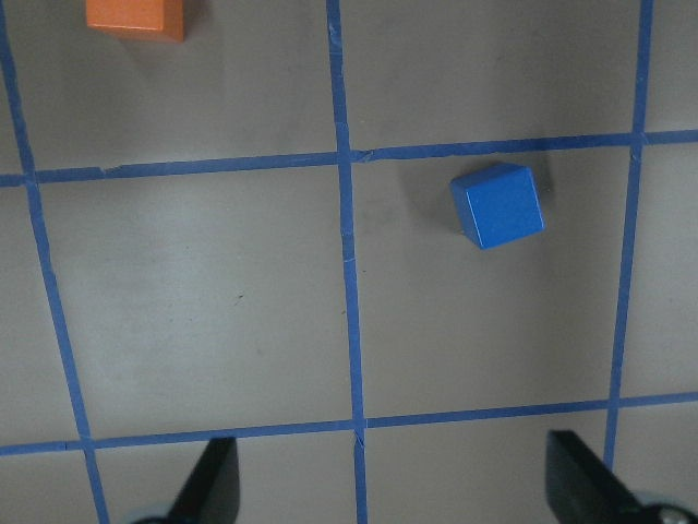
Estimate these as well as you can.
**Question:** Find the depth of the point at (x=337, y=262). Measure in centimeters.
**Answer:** roughly 42.2 centimeters

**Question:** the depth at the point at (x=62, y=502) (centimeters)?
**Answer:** roughly 47.0 centimeters

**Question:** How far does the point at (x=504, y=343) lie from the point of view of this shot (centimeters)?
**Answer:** roughly 44.7 centimeters

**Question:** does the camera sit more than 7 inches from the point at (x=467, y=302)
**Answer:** yes

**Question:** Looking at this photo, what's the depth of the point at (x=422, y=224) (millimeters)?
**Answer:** roughly 417 millimeters

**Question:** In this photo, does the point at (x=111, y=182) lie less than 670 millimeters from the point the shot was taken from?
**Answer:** yes

